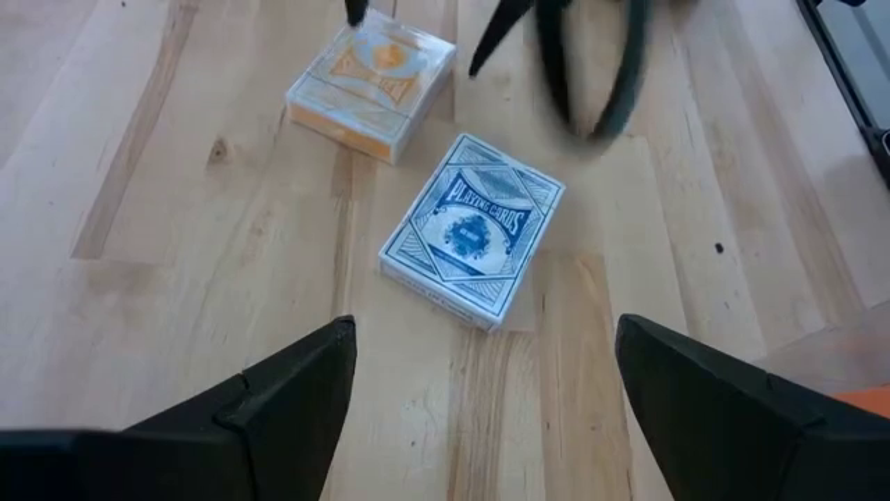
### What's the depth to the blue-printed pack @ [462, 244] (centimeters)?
22.0 centimeters.

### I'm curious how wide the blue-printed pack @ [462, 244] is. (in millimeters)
64 millimeters.

